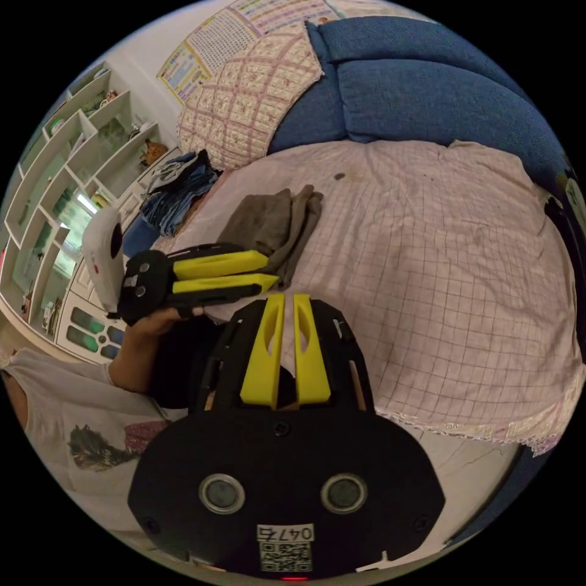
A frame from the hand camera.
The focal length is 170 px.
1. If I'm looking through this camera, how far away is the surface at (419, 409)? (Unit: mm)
129 mm
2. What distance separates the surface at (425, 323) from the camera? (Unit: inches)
6.2 in
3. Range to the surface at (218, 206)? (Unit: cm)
53.6 cm
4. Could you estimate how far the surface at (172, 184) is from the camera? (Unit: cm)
56.2 cm
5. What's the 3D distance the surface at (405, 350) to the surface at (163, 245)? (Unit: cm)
98.0 cm
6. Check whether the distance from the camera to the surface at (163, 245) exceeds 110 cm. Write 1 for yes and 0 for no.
0
